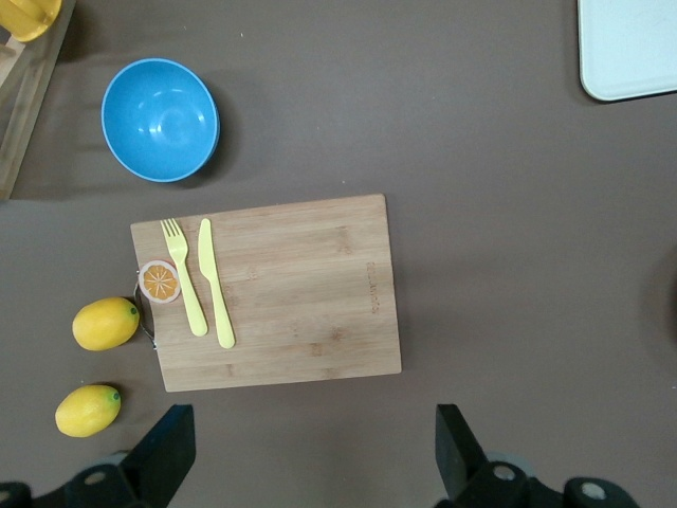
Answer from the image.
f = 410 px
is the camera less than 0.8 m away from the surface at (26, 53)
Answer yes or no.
yes
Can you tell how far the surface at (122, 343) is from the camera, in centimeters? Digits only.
54
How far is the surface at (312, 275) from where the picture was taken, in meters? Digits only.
0.53
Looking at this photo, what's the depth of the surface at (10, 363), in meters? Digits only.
0.59
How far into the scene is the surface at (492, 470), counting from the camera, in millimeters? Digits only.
105
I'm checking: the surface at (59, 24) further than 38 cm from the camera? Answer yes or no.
yes
